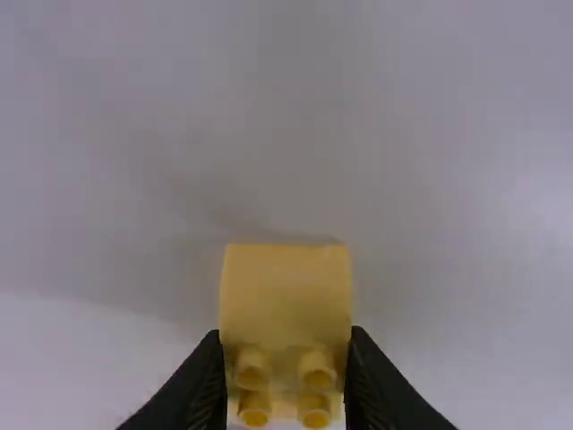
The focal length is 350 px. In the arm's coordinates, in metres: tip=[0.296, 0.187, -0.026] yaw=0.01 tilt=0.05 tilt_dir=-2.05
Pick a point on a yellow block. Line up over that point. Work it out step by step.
Yellow block: at (286, 290)
Going straight down, the gripper lands at: (290, 348)
Error right in the picture ≈ 0.000 m
Error up in the picture ≈ 0.022 m
Picture right, in the arm's axes = (cos(yaw), sin(yaw)) = (cos(0.01), sin(0.01)) = (1.000, 0.010)
Picture up, in the arm's axes = (-sin(yaw), cos(yaw)) = (-0.010, 1.000)
Move = error right · picture right + error up · picture up = 0.000 · (1.000, 0.010) + 0.022 · (-0.010, 1.000) = (0.000, 0.022) m
Goal = tip + move = (0.296, 0.187) + (0.000, 0.022) = (0.296, 0.209) m
Distance to move = √(0.000² + 0.022²) = 0.022 m
Lined up to begin with (within 0.02 m)? 0.022 ≥ 0.02, so no
